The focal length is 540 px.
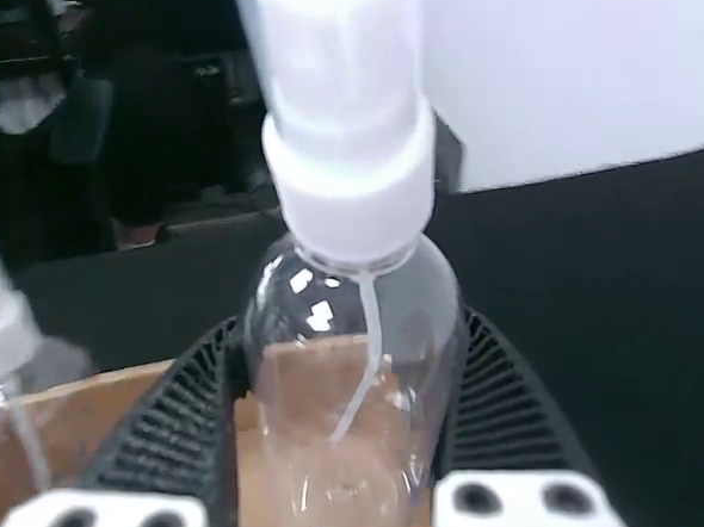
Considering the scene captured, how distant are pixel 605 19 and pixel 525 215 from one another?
14.41 inches

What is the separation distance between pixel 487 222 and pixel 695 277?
125 mm

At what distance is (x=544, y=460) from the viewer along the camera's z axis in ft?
0.289

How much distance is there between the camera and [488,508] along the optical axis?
79mm

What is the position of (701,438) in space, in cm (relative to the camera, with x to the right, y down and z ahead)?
(15.8, 7.9, 24.8)

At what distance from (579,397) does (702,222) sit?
17.6 cm

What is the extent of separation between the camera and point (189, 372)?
111 millimetres

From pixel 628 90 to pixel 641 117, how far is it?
35mm

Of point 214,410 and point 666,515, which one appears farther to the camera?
point 666,515

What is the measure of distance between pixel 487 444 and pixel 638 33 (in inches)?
23.80

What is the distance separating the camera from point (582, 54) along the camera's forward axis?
0.655 metres

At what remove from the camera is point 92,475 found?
3.44 inches

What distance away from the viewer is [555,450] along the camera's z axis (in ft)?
0.296

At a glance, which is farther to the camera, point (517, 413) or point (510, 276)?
point (510, 276)

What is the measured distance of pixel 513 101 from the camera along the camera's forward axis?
82.0cm

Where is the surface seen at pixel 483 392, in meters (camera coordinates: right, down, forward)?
(0.025, 0.025, 0.104)

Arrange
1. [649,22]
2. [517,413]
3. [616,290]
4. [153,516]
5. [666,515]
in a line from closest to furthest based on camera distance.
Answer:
[153,516]
[517,413]
[666,515]
[616,290]
[649,22]

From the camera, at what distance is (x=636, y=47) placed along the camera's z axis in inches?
22.42

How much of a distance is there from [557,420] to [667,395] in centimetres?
21.1

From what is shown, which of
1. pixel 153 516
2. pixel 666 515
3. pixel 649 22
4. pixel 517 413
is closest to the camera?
pixel 153 516

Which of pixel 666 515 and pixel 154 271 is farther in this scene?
pixel 154 271

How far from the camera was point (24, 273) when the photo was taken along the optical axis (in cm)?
35.5

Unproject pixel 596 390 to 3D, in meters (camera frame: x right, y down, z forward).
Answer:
(0.120, 0.063, 0.270)
